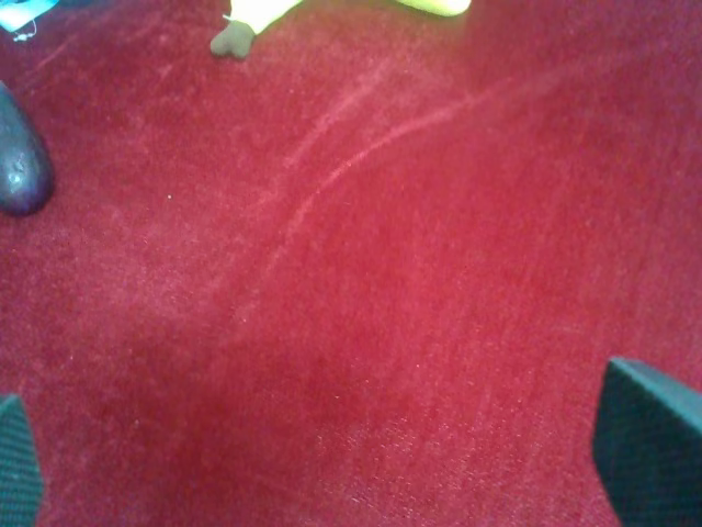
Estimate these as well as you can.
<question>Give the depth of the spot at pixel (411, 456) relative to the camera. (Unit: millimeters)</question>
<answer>In this image, the depth of the spot at pixel (411, 456) is roughly 345 mm.</answer>
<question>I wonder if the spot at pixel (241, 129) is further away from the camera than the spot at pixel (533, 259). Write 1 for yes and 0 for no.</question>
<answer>1</answer>
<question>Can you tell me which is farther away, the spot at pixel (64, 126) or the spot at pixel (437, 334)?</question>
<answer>Depth comparison of the spot at pixel (64, 126) and the spot at pixel (437, 334): the farther is the spot at pixel (64, 126).</answer>
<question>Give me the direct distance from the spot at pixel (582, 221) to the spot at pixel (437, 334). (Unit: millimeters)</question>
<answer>Straight-line distance, the spot at pixel (582, 221) to the spot at pixel (437, 334): 115 mm.</answer>
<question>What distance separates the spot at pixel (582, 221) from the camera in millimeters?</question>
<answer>The z-distance from the camera to the spot at pixel (582, 221) is 405 mm.</answer>
